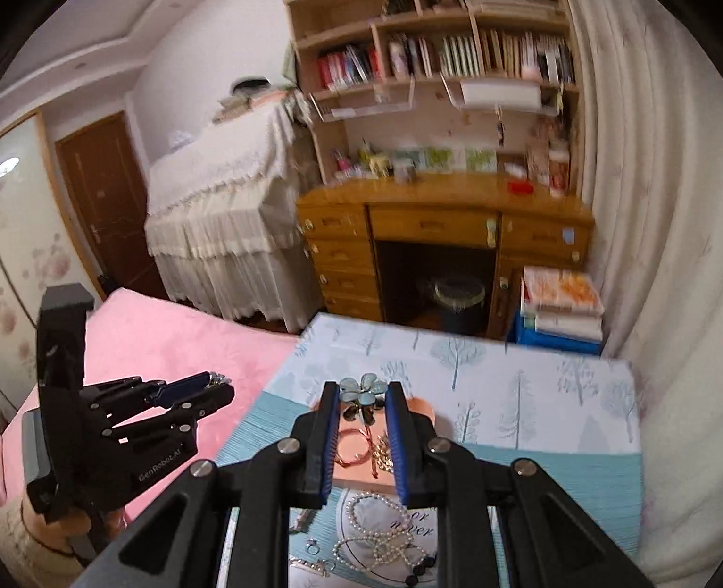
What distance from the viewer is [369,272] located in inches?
49.50

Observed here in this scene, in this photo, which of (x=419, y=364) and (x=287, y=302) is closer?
(x=419, y=364)

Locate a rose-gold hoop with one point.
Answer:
[353,449]

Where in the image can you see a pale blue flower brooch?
(363,385)

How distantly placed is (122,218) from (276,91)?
2.444 meters

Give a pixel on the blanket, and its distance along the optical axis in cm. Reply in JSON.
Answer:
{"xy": [172, 339], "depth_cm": 86.9}

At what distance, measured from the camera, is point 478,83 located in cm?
79.1

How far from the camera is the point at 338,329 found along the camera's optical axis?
585 mm

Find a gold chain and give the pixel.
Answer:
(384, 454)

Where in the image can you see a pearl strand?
(384, 532)

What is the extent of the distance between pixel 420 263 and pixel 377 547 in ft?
4.334

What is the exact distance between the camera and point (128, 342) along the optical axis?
36.14 inches

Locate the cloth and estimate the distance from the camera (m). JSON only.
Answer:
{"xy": [549, 414], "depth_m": 0.340}

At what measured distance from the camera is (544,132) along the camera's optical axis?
926 mm

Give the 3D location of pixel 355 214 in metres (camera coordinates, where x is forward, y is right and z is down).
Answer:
(1.114, -0.022, -0.313)

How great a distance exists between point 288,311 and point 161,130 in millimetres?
2205

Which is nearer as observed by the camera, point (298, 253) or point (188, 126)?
point (298, 253)

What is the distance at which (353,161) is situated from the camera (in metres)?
1.427

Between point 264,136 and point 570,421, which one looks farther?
point 264,136

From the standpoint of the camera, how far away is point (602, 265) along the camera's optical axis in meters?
0.704

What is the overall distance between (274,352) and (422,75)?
115.3 centimetres

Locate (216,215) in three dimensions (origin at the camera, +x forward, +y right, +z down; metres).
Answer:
(1.334, -0.753, -0.418)

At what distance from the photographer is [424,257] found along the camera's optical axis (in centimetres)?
143.1
